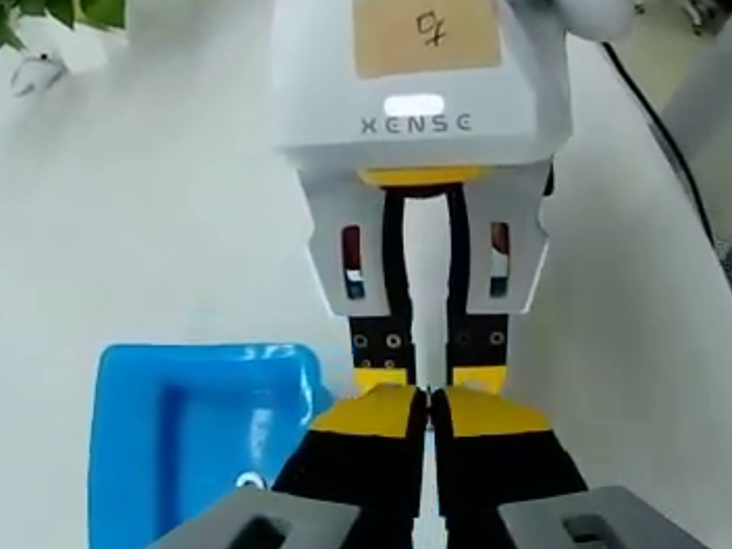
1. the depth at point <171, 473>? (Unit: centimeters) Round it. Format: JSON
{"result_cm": 22}
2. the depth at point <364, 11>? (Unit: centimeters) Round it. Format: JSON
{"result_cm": 7}
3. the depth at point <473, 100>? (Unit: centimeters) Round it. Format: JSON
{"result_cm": 7}
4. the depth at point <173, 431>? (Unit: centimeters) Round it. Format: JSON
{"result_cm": 23}
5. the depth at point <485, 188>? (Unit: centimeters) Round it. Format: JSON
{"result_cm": 13}
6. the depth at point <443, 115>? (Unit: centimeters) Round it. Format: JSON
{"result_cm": 7}
